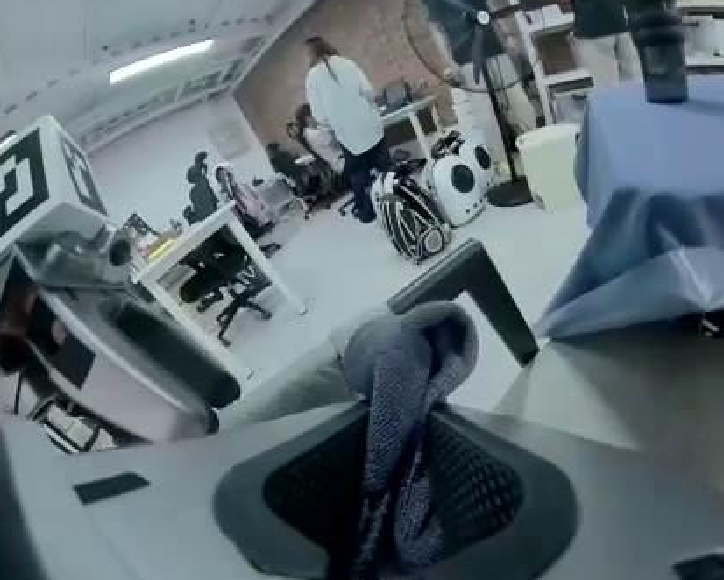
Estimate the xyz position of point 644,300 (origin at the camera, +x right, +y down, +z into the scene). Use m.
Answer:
(0.184, 0.010, 0.118)

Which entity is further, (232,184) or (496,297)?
(232,184)

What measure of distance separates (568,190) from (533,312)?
2.613 feet

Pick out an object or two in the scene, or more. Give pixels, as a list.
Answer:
- strip light (158, 60)
- bunched dark knitted cloth (405, 363)

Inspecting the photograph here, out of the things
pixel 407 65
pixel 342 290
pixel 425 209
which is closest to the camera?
pixel 425 209

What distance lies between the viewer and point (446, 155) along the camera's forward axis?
1.422 metres

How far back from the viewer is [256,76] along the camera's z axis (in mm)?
3519

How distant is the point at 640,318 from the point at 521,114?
202.7cm

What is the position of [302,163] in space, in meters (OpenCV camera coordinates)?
(-0.887, -1.786, 3.584)

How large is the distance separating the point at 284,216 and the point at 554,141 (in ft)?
14.823

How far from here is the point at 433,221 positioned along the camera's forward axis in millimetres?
1324

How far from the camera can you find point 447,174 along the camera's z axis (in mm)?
1372

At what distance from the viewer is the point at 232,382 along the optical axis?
173mm

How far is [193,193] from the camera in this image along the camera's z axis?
1.837 m

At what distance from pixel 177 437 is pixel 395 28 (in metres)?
3.419

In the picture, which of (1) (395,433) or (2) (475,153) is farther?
(2) (475,153)

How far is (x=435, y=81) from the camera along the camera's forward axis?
87.72 inches

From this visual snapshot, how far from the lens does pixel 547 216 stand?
3.711 feet
